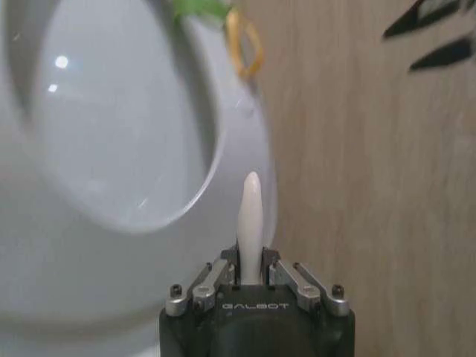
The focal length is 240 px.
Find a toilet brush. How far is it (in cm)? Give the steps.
Pixel: (250, 216)
Edges: (237, 227), (262, 227)
Span in pixels = 262 - 237 = 25 px
Physical span ≈ 1.9 cm
Distance = focal length · physical span / span in pixels = 240 · 1.9 / 25 = 18.2 cm
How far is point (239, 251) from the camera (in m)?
0.182
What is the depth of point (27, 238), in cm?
17.3
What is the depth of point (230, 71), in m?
0.343
